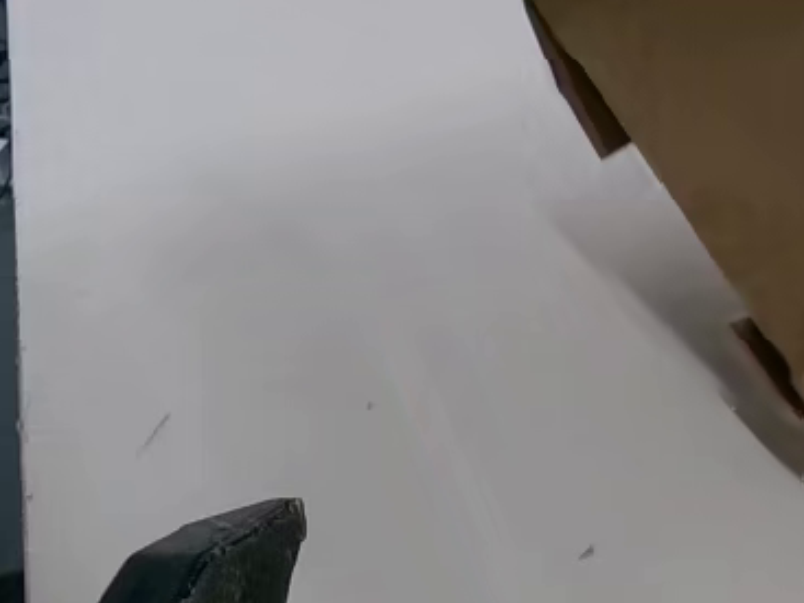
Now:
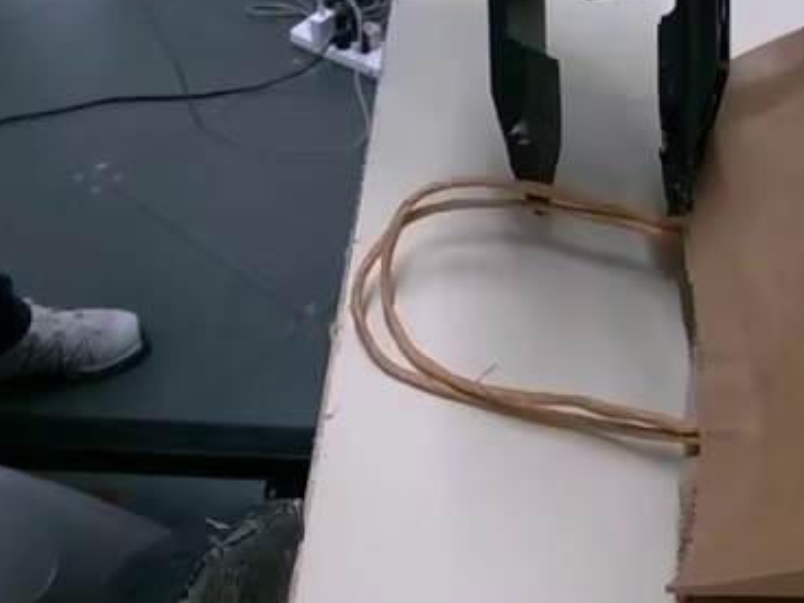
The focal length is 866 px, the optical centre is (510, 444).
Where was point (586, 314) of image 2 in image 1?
[242, 358]
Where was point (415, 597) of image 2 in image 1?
out of view
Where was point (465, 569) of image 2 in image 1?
hidden
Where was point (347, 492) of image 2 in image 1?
[64, 558]
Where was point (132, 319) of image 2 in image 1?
out of view
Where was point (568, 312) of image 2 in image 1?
[227, 360]
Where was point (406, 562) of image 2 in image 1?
hidden
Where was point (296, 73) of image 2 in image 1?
out of view
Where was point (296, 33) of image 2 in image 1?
out of view
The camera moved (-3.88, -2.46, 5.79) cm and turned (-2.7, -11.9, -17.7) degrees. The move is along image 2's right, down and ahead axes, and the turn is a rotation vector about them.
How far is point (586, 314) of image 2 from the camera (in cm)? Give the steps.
Match in image 1: (242, 358)
Lens distortion: small
With the camera's turn undone = (242, 358) rotated by (2.7, 11.9, 17.7) degrees = (469, 273)
Shift in x = 469 - 586 = -117 px
Pixels from centre = 469 - 510 = -41 px
Depth = (focal length × move right - pixels from centre × move ahead) / shift = (866 × (-3.88) - (-41) × 5.79) / (-117) = (-3360.08 - (-237.39)) / (-117) = -3122.69 / (-117) = 26.7 cm
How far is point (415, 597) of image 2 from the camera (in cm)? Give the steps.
Match in image 1: out of view, so can't triangulate
Depth ≈ 20.4 cm
